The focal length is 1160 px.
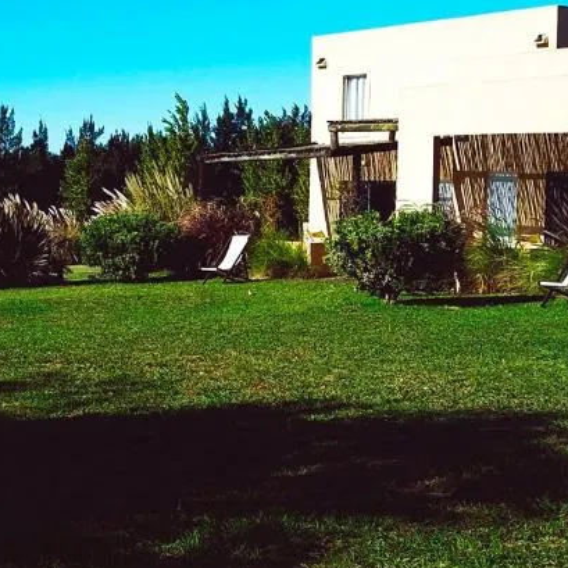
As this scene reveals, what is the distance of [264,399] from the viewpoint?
319 inches

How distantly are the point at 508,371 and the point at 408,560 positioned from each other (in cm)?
482

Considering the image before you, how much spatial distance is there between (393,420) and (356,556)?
8.61 feet

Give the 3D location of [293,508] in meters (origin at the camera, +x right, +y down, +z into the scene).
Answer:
(0.04, 1.03, 5.30)

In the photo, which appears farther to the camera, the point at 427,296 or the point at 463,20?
the point at 463,20

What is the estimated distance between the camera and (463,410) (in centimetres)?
756

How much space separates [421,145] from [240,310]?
258 inches

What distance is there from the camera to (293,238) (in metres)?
26.2

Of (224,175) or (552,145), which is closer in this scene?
(552,145)

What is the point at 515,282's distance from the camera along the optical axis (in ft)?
54.7

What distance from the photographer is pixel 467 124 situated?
1940 centimetres

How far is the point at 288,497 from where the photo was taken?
5489 mm

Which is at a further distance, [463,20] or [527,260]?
[463,20]

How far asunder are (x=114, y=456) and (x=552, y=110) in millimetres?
13287

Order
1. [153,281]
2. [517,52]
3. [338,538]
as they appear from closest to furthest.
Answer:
[338,538], [153,281], [517,52]

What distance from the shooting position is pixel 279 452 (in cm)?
642

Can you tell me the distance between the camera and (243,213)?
23.6 meters

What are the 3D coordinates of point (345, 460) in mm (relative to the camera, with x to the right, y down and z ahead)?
(327, 945, 6209)

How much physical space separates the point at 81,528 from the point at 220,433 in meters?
1.97

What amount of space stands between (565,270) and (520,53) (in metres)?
11.3

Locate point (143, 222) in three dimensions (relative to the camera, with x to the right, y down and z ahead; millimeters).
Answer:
(-2569, -1119, 21144)

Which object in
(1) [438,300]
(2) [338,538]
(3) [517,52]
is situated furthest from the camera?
(3) [517,52]

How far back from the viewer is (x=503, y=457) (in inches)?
245
